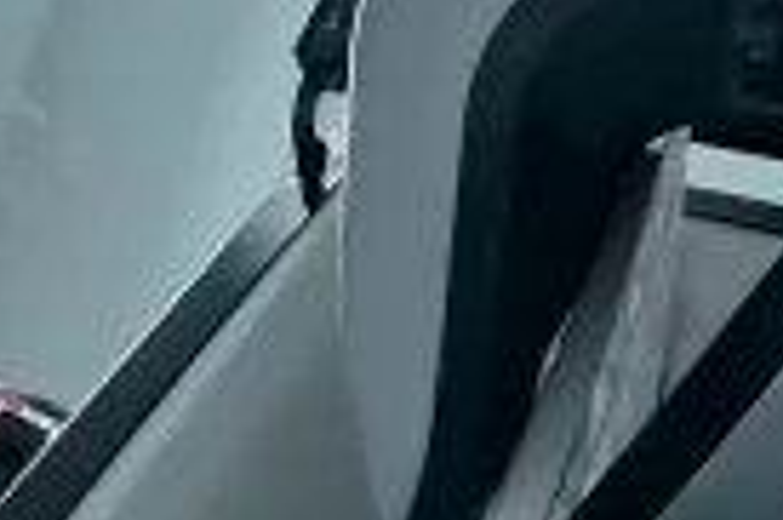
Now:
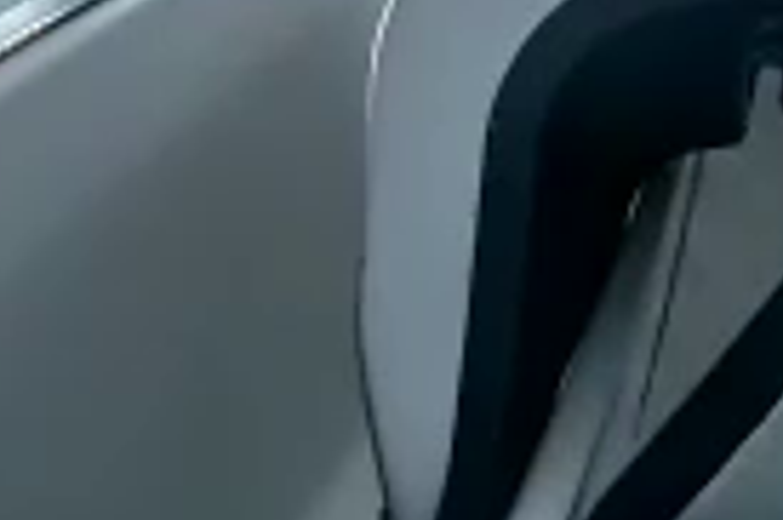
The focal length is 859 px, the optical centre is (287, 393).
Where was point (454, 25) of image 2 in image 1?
moved
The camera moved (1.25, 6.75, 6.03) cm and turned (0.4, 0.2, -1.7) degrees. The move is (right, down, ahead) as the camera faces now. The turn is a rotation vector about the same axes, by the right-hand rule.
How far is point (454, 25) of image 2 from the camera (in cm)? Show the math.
In image 1: it moved, so can't triangulate
Depth ≈ 11.6 cm
